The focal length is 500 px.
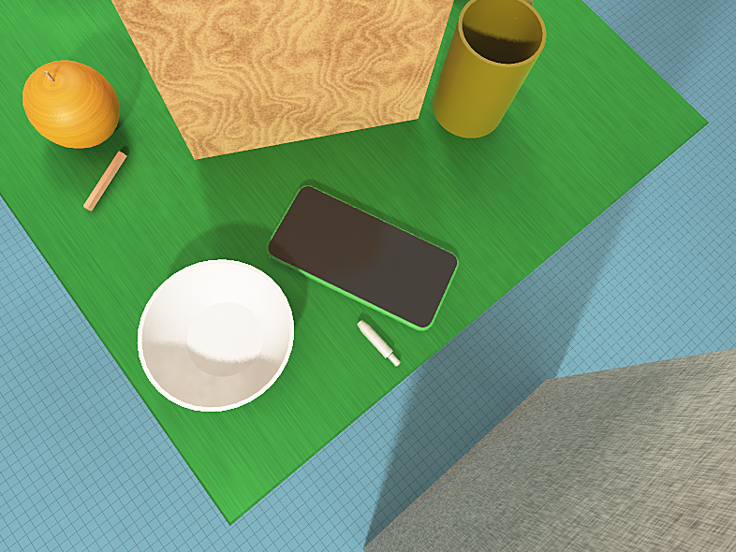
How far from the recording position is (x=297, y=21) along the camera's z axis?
1.068ft

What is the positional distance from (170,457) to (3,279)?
0.609 metres

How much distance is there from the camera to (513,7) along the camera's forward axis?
1.332ft

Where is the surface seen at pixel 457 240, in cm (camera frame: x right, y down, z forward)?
(8.0, -3.1, 44.9)

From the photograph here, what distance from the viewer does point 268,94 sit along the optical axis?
39.0 centimetres

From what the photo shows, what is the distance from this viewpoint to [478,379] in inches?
49.61

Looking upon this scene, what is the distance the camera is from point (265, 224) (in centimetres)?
43.9

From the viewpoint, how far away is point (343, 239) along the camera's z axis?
0.432 metres

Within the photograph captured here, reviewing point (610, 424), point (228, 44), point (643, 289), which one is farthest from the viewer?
point (643, 289)

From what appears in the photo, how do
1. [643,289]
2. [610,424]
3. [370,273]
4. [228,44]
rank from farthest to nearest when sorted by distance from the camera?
1. [643,289]
2. [610,424]
3. [370,273]
4. [228,44]

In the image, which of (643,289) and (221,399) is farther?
(643,289)

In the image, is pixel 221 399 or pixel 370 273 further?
pixel 370 273

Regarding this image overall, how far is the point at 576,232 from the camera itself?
46.1 centimetres

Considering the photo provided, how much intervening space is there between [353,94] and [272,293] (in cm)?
17.7

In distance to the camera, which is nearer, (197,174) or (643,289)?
(197,174)

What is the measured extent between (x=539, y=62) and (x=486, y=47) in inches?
3.42

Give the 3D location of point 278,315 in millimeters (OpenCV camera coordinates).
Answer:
(-71, 32, 399)

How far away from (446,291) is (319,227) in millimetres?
122

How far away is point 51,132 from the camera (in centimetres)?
40.0

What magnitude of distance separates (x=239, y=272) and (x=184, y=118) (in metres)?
0.127

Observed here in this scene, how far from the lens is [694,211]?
4.713 feet

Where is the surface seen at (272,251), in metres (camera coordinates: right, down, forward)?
(-0.081, -0.021, 0.425)

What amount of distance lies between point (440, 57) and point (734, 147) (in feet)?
4.756
